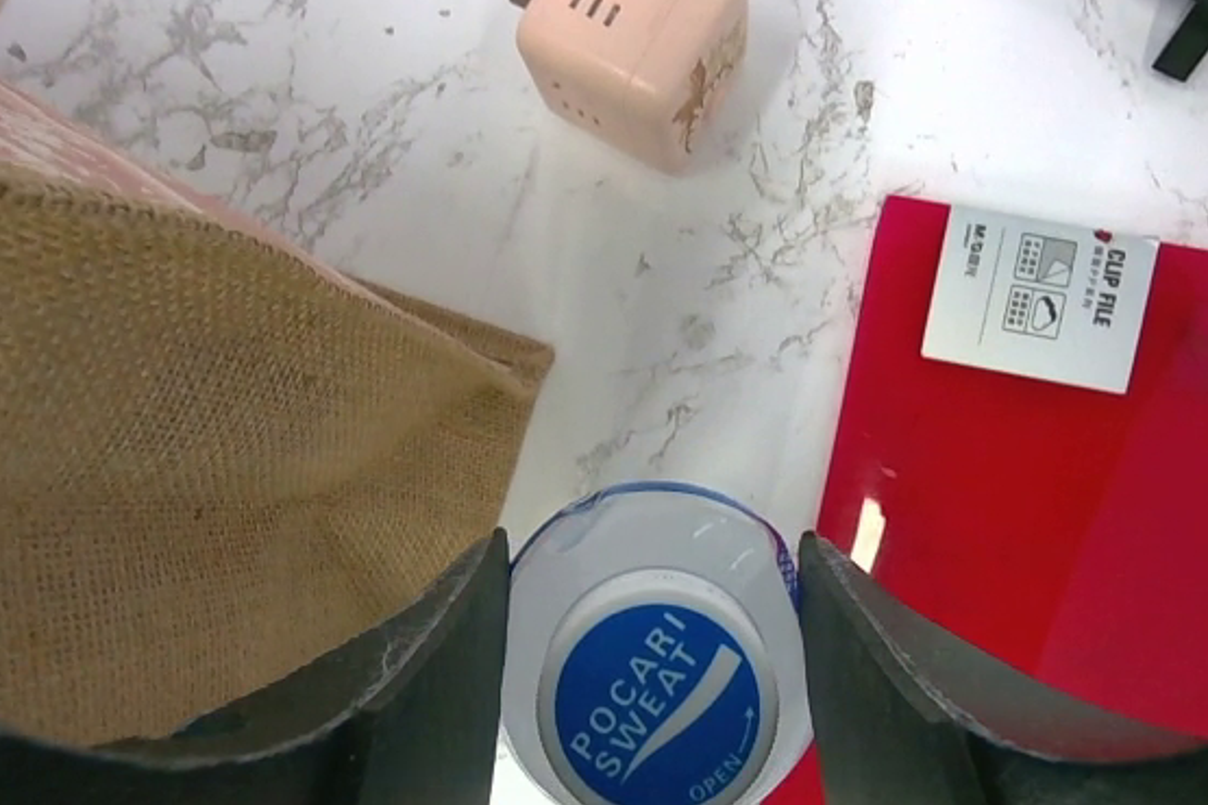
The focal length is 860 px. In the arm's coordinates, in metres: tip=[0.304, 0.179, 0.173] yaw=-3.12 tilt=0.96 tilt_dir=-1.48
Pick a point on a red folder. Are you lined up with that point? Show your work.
Red folder: pixel (1154, 547)
Where the gripper would land if lowered vertically: (657, 560)
Error right in the image ≈ 0.156 m
Error up in the image ≈ -0.004 m
Image right, in the arm's axes = (cos(yaw), sin(yaw)) = (cos(-3.12), sin(-3.12)) = (-1.000, -0.022)
Image up, in the arm's axes = (-sin(yaw), cos(yaw)) = (0.022, -1.000)
Move = error right · image right + error up · image up = 0.156 · (-1.000, -0.022) + (-0.004) · (0.022, -1.000) = (-0.156, 0.001) m
Target = tip + move = (0.304, 0.179) + (-0.156, 0.001) = (0.148, 0.180) m
Distance to move = √((-0.156)² + 0.001²) = 0.156 m
Lined up (within 0.02 m)? 0.156 ≥ 0.02, so no
